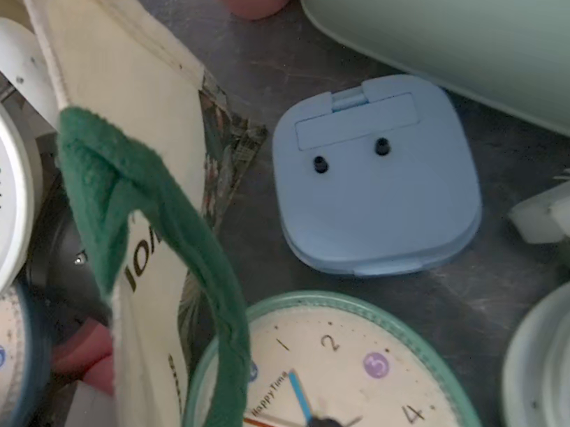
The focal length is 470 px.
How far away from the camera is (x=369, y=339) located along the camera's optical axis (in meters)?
0.237

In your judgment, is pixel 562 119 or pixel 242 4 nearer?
pixel 562 119

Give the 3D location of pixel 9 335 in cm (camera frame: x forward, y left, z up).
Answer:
(19.1, 12.3, -5.3)

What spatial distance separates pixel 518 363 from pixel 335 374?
69 millimetres

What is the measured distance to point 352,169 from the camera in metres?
0.254

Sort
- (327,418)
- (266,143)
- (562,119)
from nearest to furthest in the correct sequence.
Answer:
(327,418)
(562,119)
(266,143)

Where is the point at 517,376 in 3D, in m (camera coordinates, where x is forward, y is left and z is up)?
(0.226, -0.086, -0.059)

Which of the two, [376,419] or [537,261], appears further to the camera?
[537,261]

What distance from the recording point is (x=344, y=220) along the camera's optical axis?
9.74 inches

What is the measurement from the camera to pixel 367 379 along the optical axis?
232 mm

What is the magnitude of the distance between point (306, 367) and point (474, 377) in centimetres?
7.7

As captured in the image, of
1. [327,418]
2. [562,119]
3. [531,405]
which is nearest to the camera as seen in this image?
[327,418]

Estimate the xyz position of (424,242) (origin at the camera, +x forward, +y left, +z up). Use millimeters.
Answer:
(239, -57, -11)

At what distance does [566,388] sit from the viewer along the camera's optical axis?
0.212 m

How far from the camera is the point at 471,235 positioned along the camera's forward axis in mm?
250

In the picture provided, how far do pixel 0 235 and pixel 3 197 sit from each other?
0.013 meters

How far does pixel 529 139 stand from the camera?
283mm

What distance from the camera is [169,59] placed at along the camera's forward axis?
196mm

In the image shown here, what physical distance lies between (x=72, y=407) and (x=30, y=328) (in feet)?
0.166

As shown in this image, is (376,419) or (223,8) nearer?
(376,419)

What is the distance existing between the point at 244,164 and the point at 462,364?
14.5cm

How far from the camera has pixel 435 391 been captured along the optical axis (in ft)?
0.741

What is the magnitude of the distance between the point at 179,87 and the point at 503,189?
6.79 inches
